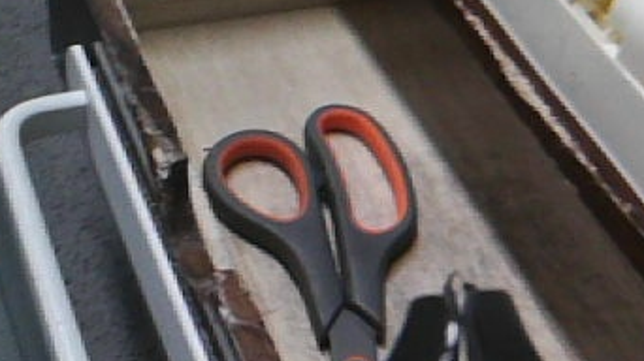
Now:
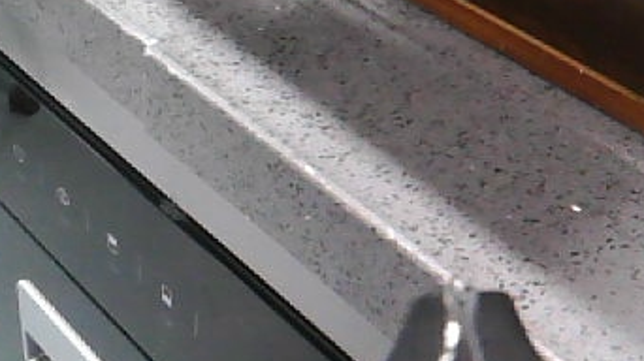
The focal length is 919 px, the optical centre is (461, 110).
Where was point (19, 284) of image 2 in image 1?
out of view
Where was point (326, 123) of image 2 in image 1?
out of view
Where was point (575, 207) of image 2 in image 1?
out of view
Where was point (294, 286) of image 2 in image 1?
out of view
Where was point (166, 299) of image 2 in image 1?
out of view
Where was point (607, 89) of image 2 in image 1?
out of view
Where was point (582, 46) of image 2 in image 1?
out of view
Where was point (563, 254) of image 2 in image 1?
out of view
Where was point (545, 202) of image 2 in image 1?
out of view
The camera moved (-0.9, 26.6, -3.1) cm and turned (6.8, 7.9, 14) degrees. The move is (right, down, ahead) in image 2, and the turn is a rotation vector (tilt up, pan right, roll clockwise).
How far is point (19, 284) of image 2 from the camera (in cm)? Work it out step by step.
Match in image 1: out of view, so can't triangulate
Depth ≈ 58.0 cm
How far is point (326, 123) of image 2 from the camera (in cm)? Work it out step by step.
Match in image 1: out of view, so can't triangulate
Depth ≈ 33.1 cm
